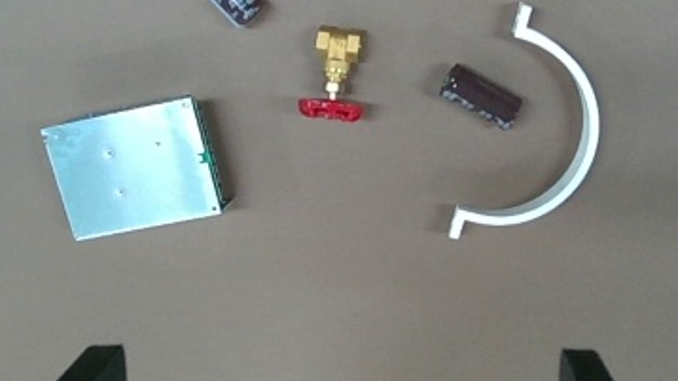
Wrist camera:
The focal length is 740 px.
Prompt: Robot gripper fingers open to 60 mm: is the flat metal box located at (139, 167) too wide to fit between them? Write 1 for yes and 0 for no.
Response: 1

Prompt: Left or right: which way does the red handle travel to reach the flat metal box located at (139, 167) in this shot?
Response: left

